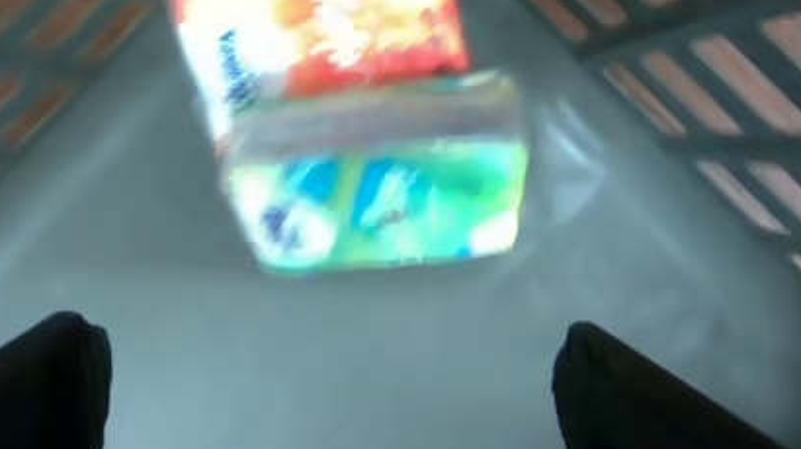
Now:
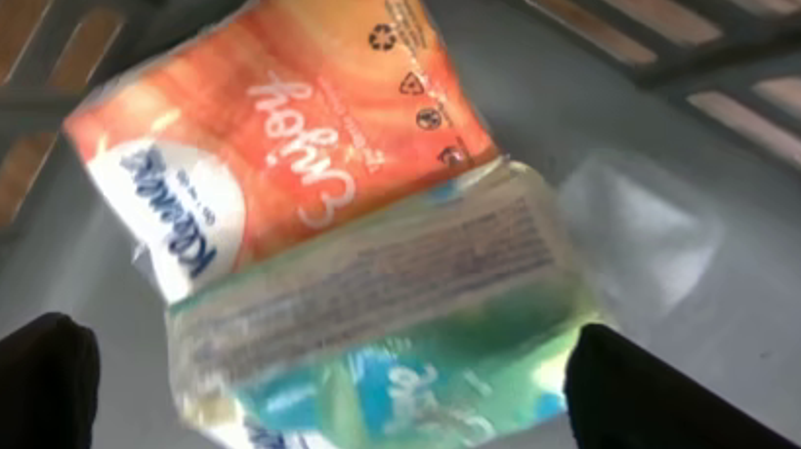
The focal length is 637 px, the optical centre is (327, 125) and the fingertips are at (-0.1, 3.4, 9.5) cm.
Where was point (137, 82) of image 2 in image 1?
out of view
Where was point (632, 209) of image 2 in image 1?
[551, 148]
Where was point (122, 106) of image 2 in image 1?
out of view
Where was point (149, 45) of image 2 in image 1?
out of view
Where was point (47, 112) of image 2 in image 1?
out of view
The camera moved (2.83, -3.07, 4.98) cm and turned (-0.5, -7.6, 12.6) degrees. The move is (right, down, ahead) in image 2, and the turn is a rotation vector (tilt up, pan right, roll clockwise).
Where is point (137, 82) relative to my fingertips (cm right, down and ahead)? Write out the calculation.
Same point in image 1: out of view, so can't triangulate
Depth by eye ≈ 12.6 cm
Right of the camera = (x - centre x) × depth / focal length = (137 - 327) × 12.6 / 637 = -3.8 cm
Down from the camera = (y - centre y) × depth / focal length = (82 - 125) × 12.6 / 637 = -0.9 cm
From the fingertips = (right, down, depth) - fingertips = (-3.8, -0.9, 12.6) - (-0.1, 3.4, 9.5) = (-3.7, -4.3, 3.1) cm
Would closing now pinch that exact spot? no
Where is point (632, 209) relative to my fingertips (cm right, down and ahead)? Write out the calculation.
Same point in image 1: (551, 148)
Lens distortion: small
Corrected for the turn = (551, 148) rotated by (0.5, 7.6, -12.6) degrees = (650, 82)
Disparity in y = 82 - 209 = -127 px
Pixels from centre = 82 - 125 = -43 px
Depth = (focal length × move down - pixels from centre × move ahead) / disparity = (637 × (-3.07) - (-43) × 4.98) / (-127) = (-1955.59 - (-214.14)) / (-127) = -1741.45 / (-127) = 13.7 cm
Right of the camera = (x - centre x) × depth / focal length = (632 - 327) × 13.7 / 637 = 6.6 cm
Down from the camera = (y - centre y) × depth / focal length = (209 - 125) × 13.7 / 637 = 1.8 cm
From the fingertips = (right, down, depth) - fingertips = (6.6, 1.8, 13.7) - (-0.1, 3.4, 9.5) = (6.7, -1.6, 4.2) cm
Would closing now pinch that exact spot? no
